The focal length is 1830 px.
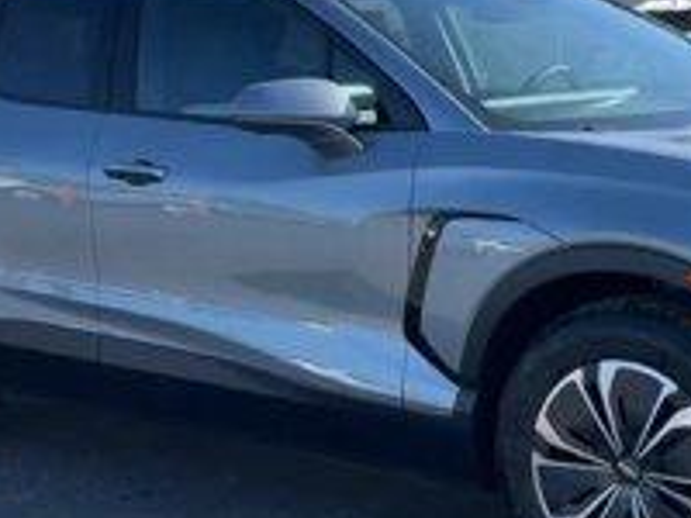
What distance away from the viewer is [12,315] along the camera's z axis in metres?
6.01

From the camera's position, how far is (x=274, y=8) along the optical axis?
5356 millimetres

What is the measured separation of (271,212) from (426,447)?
81cm

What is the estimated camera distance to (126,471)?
6.28 meters

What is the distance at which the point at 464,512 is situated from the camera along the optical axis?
5577 mm

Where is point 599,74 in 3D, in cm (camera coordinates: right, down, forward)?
(73, -53, 526)

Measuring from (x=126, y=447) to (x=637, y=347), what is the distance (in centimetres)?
275

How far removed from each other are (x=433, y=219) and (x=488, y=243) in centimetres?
20

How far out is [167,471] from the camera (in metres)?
6.25

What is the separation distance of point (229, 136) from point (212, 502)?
49.0 inches

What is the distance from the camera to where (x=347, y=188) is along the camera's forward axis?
4913 millimetres

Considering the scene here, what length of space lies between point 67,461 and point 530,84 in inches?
92.1

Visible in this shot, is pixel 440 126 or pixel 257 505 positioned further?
pixel 257 505

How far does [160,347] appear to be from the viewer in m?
5.48

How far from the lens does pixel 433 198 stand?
4711 mm

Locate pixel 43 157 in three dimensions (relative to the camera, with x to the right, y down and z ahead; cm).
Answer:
(-94, -32, 584)

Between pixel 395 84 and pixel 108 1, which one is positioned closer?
pixel 395 84

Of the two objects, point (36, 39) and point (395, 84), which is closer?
point (395, 84)

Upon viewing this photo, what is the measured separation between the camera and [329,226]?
4.95 m

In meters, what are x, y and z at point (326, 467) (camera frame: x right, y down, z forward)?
(-0.06, 0.70, 6.14)

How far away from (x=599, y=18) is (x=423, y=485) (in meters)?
1.59
